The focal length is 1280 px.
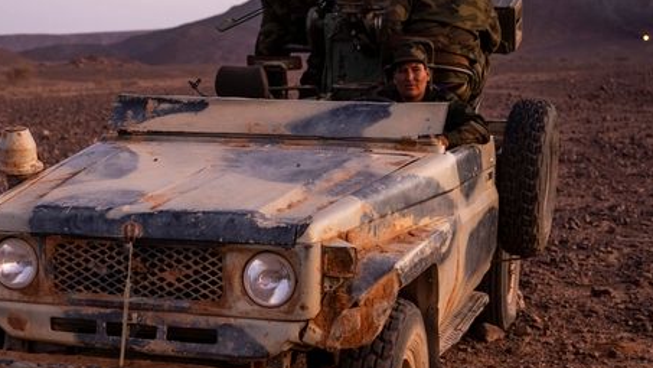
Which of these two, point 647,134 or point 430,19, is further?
point 647,134

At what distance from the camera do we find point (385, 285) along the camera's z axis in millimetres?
4520

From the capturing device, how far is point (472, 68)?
24.3ft

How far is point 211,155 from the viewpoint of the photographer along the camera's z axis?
5.60m

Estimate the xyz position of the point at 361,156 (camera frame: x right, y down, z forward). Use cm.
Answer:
(15, -12, 554)

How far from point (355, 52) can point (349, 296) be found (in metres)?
3.43

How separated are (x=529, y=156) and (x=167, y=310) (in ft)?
8.24

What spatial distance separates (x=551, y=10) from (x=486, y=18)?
238 ft

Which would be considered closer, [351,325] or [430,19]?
[351,325]

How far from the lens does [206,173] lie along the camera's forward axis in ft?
17.1

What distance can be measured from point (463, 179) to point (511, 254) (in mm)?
1193

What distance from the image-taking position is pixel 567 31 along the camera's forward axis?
74441mm

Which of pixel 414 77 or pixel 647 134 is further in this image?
pixel 647 134

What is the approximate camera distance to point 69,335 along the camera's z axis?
15.2ft

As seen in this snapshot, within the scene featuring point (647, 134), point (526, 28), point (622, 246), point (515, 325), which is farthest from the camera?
point (526, 28)

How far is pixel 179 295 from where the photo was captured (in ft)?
14.9

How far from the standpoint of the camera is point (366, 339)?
14.7 ft

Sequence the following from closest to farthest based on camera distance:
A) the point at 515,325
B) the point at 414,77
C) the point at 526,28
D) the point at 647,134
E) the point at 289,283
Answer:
the point at 289,283, the point at 414,77, the point at 515,325, the point at 647,134, the point at 526,28

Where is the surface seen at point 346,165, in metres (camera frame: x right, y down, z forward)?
(0.08, -0.08, 5.36)

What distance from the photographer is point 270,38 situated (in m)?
8.33

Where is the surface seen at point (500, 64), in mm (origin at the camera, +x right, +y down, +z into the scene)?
(6964, -4783, 51615)

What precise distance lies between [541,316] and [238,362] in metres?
3.78

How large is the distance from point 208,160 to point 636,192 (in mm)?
7999
